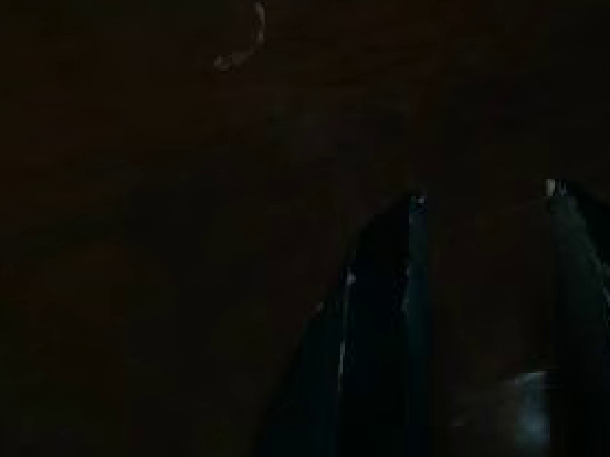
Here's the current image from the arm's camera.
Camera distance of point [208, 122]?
I'd say 169 millimeters.
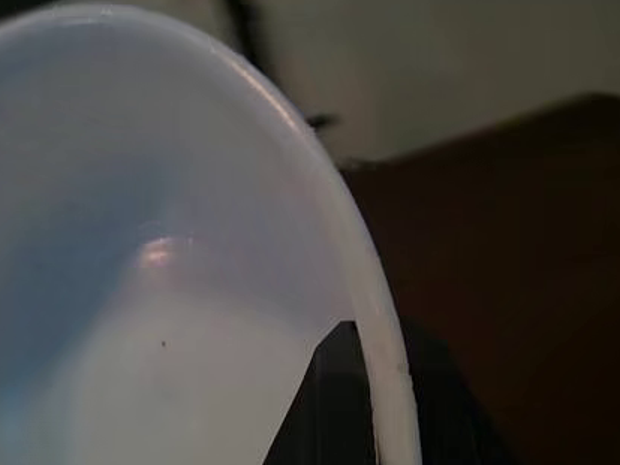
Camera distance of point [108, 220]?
I'd say 138 millimeters.
